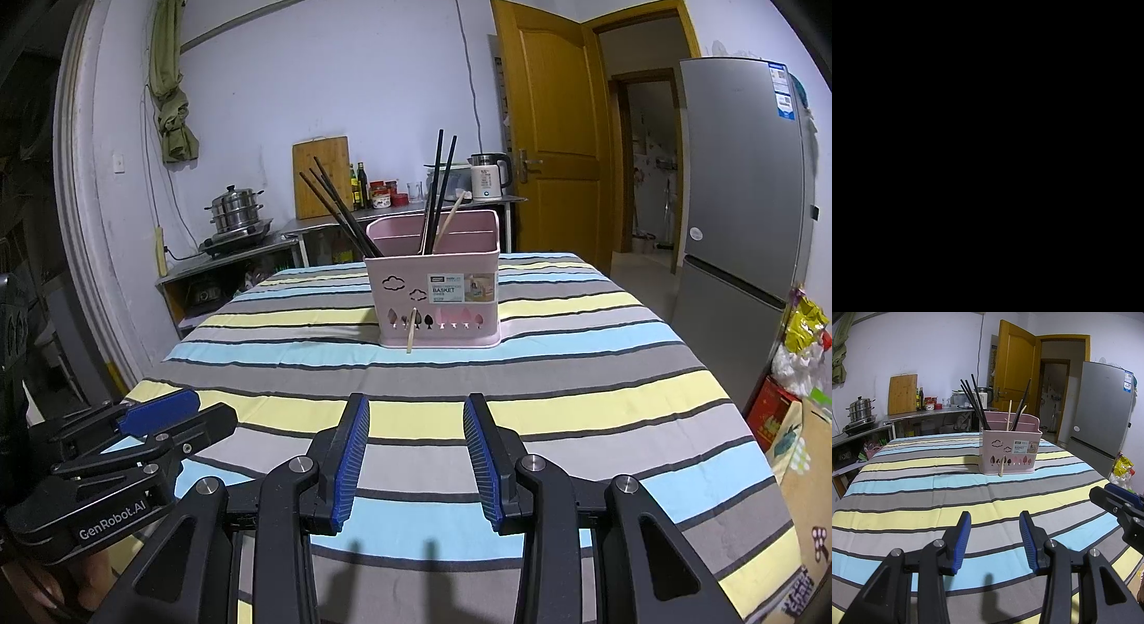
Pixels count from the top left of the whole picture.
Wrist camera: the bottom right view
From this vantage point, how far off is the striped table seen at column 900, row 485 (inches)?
11.5in
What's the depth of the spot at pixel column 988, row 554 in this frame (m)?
0.178m
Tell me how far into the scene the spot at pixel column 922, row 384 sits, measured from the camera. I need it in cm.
136.8cm
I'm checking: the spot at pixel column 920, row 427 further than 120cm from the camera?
Yep
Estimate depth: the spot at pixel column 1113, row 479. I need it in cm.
101.4cm
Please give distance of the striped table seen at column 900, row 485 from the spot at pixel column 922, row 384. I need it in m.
1.560m
